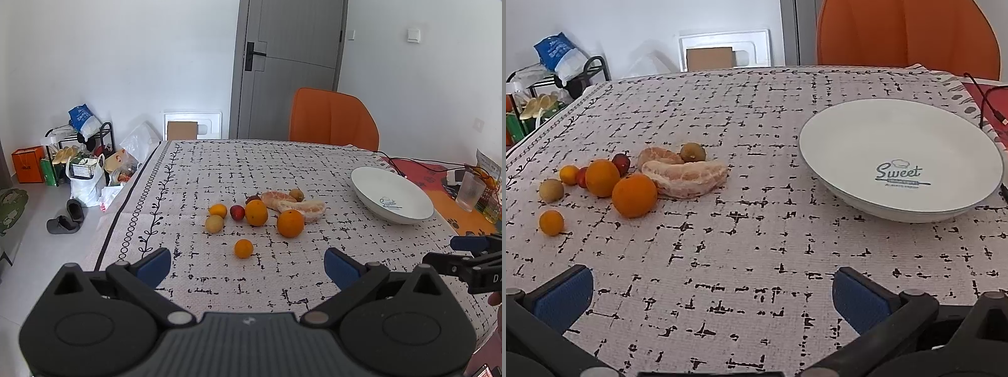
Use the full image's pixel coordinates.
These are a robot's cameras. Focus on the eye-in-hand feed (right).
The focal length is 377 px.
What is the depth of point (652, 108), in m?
0.563
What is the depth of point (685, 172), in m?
0.363
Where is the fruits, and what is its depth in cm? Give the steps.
Location: (635, 196)
Edge pixels: (617, 210), (652, 181)
Size in pixels = √((652 − 617)² + (210 − 181)²) = 45 px
True size ≈ 4.3 cm
Distance = focal length × true size / size in pixels = 377 × 4.3 / 45 = 36.0 cm
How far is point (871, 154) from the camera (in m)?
0.369
